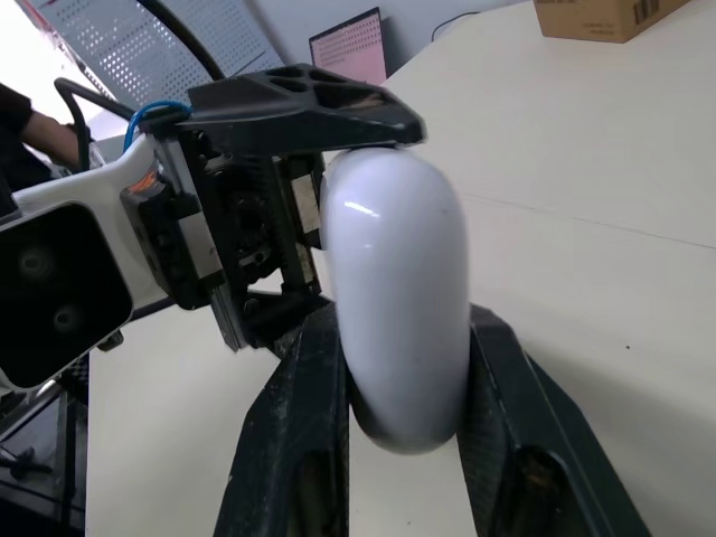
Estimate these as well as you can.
**Question:** 30 centimetres — is the point at (44, 232) closer than that to the camera? (Y/N)
**Answer:** Y

**Question:** Which one is more in the foreground, the point at (576, 18) or the point at (213, 216)?
**Answer:** the point at (213, 216)

**Question:** Is the camera closer to the point at (283, 365) than to the point at (144, 251)? (Y/N)
**Answer:** Y

**Question:** how far the point at (144, 251) from the point at (65, 279)
**Answer:** 2.5 centimetres

**Question:** i need the depth for the point at (65, 279)
**Answer:** 13.8 centimetres

**Question:** Need depth of the point at (250, 162) from the camera.
**Answer:** 14.1 centimetres

**Question:** In three-dimensional space, how far apart are the point at (250, 162) and the point at (213, 216)?
**Answer:** 2.1 centimetres

